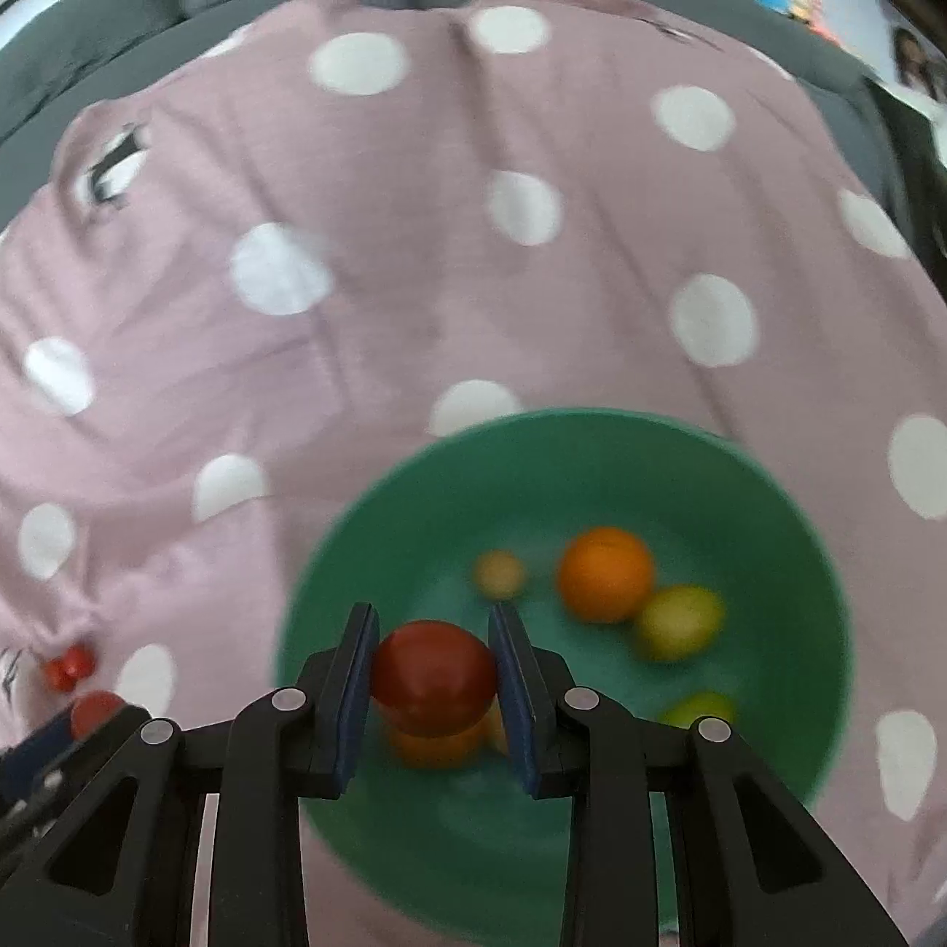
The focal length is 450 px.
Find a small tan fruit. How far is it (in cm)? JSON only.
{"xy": [500, 575], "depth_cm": 21.2}
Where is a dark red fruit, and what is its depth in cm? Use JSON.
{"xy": [433, 677], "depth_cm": 9.6}
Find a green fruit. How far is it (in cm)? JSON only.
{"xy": [699, 709], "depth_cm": 13.6}
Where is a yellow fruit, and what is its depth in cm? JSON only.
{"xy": [681, 620], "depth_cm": 15.9}
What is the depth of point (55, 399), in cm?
25.5
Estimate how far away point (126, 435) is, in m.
0.29
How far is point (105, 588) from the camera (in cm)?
27.5
